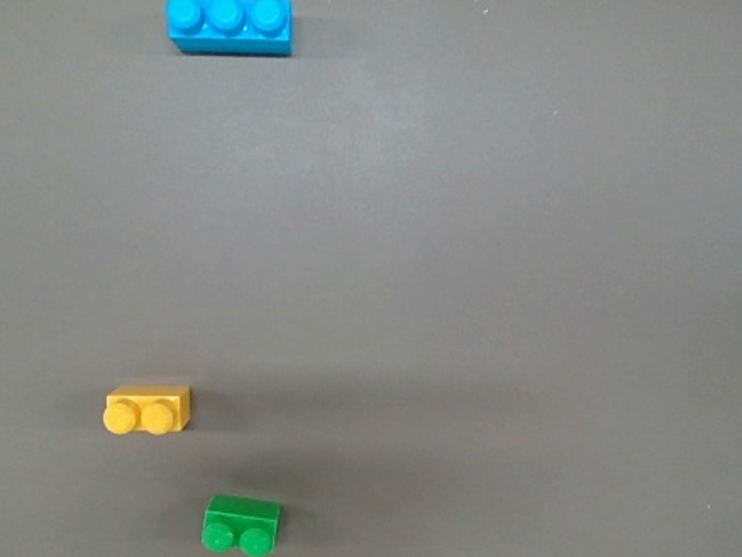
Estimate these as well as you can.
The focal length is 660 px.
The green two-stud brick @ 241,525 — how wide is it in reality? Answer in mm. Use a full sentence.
The width of the green two-stud brick @ 241,525 is 63 mm.

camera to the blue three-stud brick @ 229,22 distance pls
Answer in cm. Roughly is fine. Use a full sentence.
Looking through the camera, the blue three-stud brick @ 229,22 is about 49 cm away.

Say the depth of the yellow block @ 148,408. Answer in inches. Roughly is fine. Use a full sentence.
Along the camera's viewing axis, the yellow block @ 148,408 is 21 in out.

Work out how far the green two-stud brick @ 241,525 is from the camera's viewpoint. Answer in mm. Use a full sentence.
Along the camera's viewing axis, the green two-stud brick @ 241,525 is 553 mm out.

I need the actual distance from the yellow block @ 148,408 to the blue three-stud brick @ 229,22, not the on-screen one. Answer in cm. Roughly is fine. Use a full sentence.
The distance from the yellow block @ 148,408 to the blue three-stud brick @ 229,22 is 30 cm.

